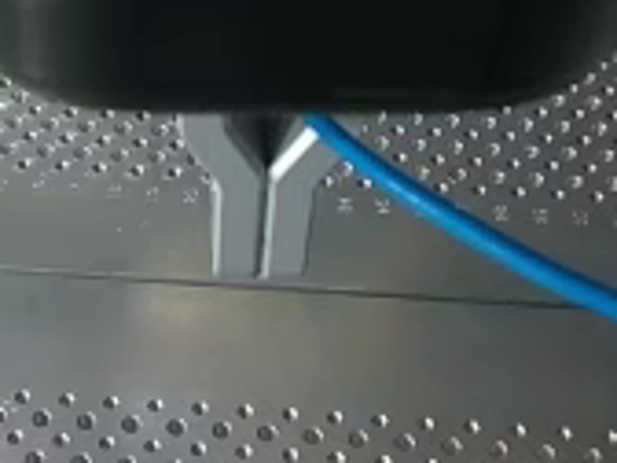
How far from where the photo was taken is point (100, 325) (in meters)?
0.519

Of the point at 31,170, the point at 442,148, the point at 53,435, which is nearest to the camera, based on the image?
the point at 53,435

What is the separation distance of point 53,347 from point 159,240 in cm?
8.0

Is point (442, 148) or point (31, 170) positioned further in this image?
point (442, 148)

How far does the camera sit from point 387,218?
0.580 metres

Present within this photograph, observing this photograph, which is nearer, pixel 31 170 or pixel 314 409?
pixel 314 409

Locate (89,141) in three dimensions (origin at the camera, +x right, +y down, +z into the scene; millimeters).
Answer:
(-117, -48, 590)

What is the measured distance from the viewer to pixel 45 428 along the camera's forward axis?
482 mm

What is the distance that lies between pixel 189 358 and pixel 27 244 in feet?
0.340

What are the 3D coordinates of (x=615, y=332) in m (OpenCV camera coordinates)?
(0.143, 0.047, 0.551)

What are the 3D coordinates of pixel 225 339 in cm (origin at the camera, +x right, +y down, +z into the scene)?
(-3.9, 5.1, 52.3)

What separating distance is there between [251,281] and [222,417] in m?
0.073

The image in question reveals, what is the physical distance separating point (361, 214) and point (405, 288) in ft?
0.160

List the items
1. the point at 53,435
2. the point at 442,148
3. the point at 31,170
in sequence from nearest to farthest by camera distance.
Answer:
the point at 53,435 → the point at 31,170 → the point at 442,148

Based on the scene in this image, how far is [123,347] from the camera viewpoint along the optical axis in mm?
513

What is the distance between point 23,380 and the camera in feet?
1.626

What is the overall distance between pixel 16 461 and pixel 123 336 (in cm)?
7.8

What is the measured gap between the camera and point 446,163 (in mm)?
608

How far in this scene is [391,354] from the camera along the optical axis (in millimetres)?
528

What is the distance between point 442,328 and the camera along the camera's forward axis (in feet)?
1.776

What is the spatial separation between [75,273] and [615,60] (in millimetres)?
345

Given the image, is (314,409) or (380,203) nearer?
(314,409)

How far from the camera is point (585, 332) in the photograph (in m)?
0.549
